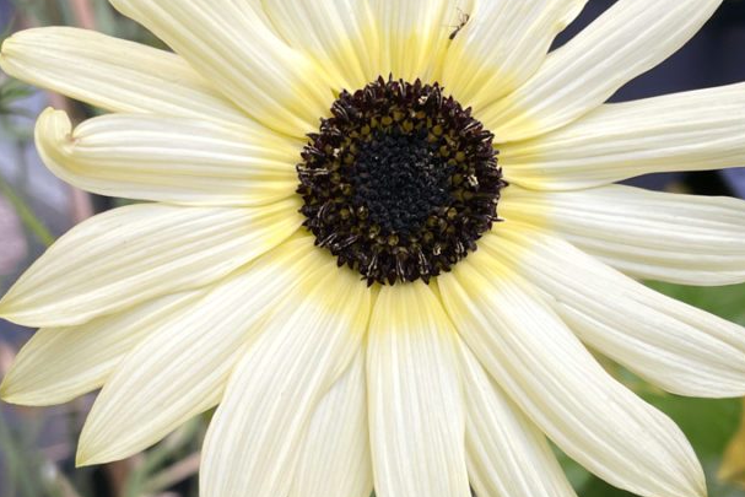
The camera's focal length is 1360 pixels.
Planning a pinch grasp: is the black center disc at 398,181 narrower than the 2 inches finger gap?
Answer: Yep.
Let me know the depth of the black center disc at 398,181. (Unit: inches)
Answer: 7.0 inches.
